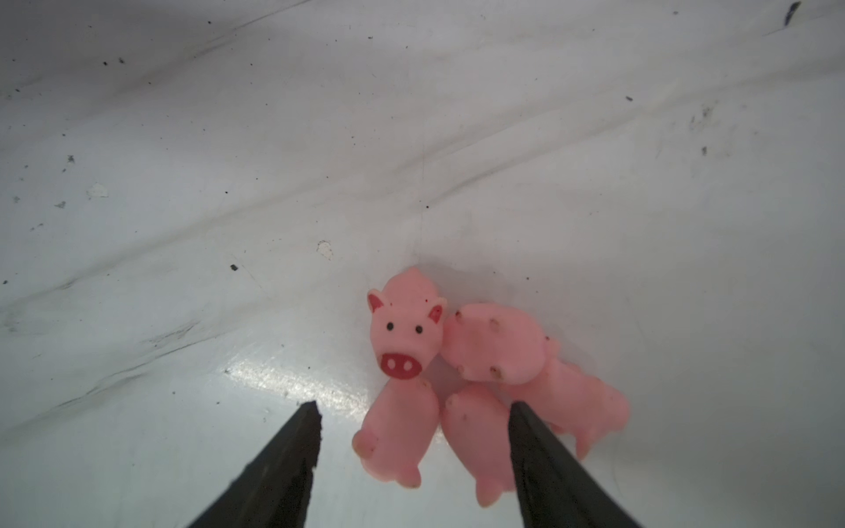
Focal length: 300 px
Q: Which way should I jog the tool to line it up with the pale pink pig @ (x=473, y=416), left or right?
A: right
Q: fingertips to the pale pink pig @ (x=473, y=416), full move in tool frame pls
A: 2.7 centimetres right, then 2.7 centimetres down, then 1.9 centimetres forward.
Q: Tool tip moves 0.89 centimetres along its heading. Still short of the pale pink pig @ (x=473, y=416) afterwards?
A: Yep.
